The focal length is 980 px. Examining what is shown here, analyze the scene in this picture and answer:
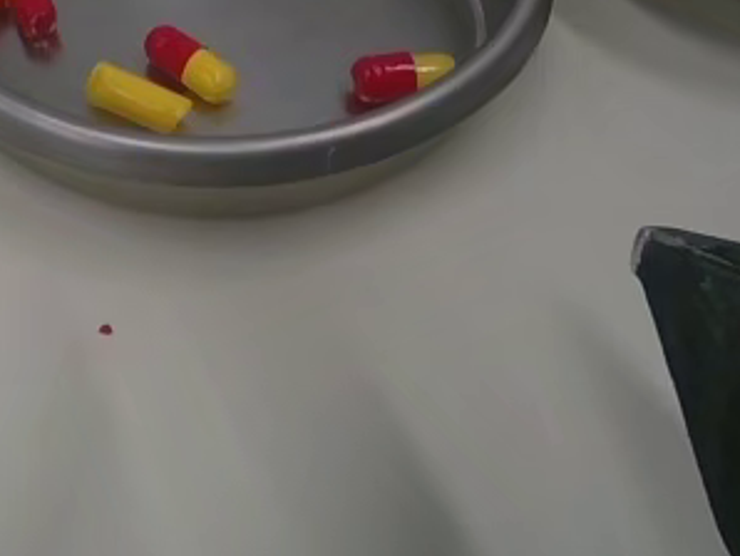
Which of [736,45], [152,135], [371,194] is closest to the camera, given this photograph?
[152,135]

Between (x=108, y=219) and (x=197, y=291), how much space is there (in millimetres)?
19

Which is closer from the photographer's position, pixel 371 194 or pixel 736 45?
pixel 371 194

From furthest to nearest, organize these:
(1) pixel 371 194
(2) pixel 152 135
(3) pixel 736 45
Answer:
(3) pixel 736 45 > (1) pixel 371 194 > (2) pixel 152 135

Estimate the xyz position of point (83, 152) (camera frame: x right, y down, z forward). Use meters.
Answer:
(-0.040, -0.018, 0.134)

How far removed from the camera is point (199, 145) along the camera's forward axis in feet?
0.444

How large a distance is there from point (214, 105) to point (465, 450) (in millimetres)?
68

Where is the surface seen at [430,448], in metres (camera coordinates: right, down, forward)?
(0.008, 0.023, 0.142)

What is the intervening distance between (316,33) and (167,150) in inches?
1.98

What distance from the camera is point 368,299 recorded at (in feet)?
0.497

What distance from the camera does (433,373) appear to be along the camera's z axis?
14.8cm

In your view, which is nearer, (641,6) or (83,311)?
(83,311)

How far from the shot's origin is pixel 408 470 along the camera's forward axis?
140 millimetres

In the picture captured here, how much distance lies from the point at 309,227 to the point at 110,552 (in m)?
0.057

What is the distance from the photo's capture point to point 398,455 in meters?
0.141

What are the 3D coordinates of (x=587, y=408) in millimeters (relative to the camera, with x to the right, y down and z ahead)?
(30, 18, 149)

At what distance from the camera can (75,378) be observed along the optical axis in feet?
0.446

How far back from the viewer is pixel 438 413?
0.475ft

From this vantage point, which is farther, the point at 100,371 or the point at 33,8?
the point at 33,8

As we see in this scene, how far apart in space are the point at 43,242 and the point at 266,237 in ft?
0.113

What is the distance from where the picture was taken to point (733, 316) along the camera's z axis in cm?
9.2

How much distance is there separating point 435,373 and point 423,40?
0.206 ft

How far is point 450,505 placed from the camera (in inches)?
5.46
